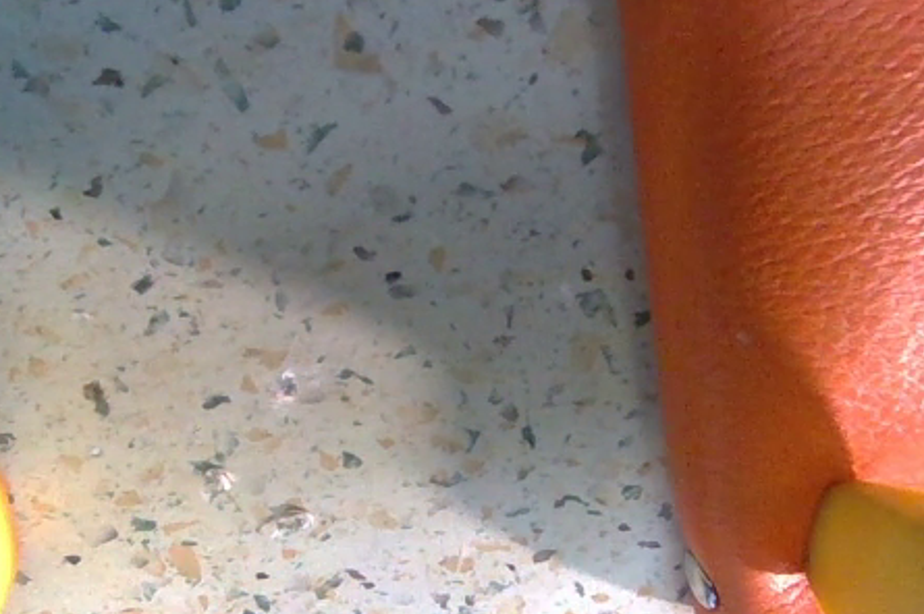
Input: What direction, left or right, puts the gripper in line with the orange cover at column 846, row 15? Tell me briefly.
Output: Measured against the claw, the orange cover at column 846, row 15 lies right.
